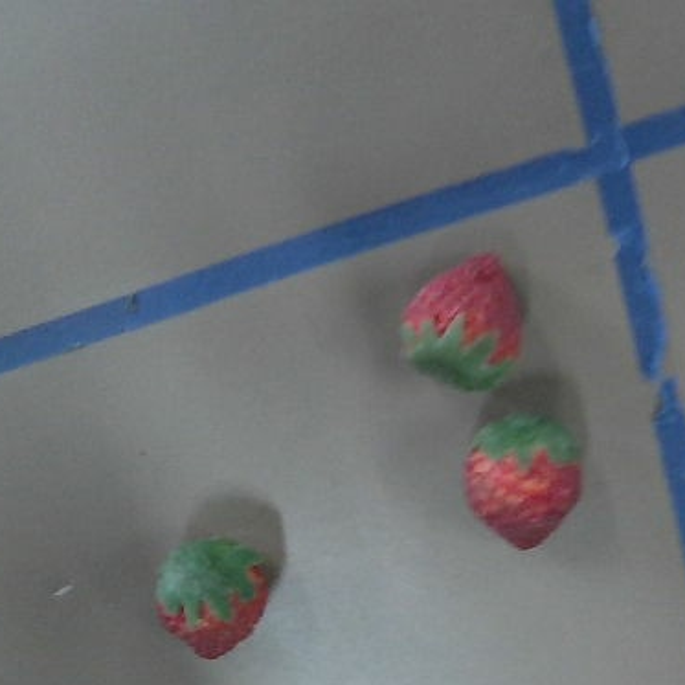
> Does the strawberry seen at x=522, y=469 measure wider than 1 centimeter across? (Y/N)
Y
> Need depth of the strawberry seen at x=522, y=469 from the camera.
Its depth is about 0.217 meters.
